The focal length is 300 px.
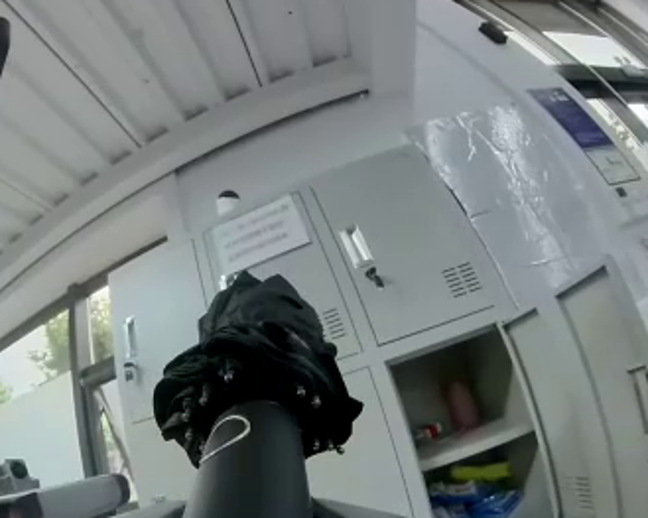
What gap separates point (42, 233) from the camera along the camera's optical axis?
1.376 m

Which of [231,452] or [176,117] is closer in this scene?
[231,452]

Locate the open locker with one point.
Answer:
(481, 420)

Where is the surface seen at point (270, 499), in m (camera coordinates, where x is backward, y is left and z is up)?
(-0.066, 0.013, -0.069)

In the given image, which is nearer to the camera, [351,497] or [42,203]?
[351,497]

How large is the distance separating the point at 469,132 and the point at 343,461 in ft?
3.088

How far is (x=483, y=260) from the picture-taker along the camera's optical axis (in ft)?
2.070

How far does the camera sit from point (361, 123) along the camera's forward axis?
154.8 centimetres

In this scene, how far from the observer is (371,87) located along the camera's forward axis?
1.609 metres

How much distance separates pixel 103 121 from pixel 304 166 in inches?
41.92

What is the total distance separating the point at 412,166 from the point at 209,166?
1.151 m

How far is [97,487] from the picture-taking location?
12.1cm

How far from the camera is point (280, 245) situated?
2.287 ft

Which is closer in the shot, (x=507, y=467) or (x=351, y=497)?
(x=351, y=497)

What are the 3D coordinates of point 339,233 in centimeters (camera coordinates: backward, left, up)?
(-69.4, -3.5, 5.8)

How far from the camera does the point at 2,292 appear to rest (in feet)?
4.505

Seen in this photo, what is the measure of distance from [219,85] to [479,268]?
1.529 metres

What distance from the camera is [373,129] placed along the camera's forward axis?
151.7 centimetres
